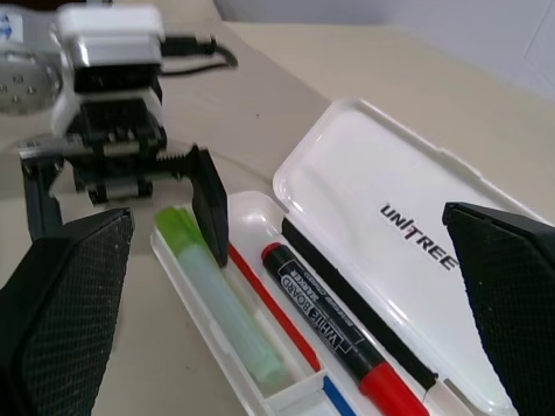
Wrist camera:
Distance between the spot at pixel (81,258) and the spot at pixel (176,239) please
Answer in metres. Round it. 0.23 m
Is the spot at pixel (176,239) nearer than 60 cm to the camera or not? yep
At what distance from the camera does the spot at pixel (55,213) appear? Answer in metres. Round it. 0.23 m
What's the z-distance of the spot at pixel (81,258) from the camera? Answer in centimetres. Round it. 7 cm
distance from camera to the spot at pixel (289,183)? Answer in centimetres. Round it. 36 cm
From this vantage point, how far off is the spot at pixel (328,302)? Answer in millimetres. 282 mm
